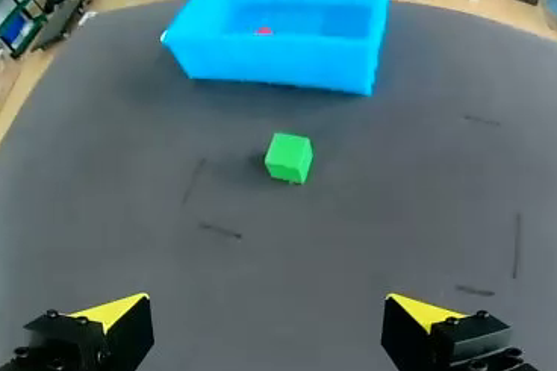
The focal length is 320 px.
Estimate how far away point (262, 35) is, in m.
0.27
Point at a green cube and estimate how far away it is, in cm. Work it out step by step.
Location: (291, 155)
Edge pixels: (283, 180), (294, 133)
Size in pixels = √((294 − 283)² + (180 − 133)²) = 48 px
Real size ≈ 4.1 cm
Depth = focal length × real size / size in pixels = 320 × 4.1 / 48 = 27.3 cm
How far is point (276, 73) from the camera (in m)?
0.31
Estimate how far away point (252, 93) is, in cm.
33.5
